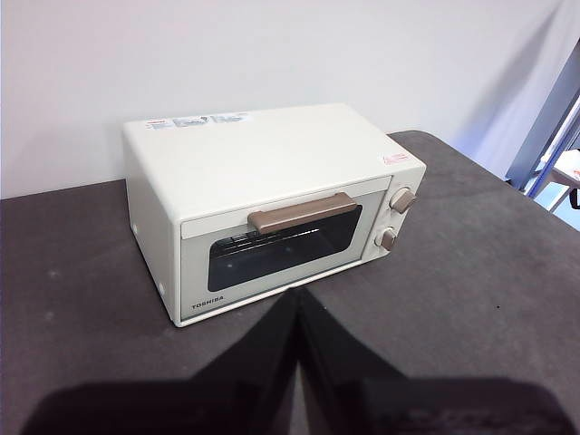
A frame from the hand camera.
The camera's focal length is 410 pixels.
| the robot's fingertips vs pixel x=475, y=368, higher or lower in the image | higher |
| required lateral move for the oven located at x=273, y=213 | left |
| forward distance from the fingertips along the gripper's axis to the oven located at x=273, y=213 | 12.8 inches |
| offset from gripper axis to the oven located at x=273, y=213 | left: 1.1 inches / down: 3.3 inches |
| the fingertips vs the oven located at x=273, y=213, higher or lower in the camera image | lower |
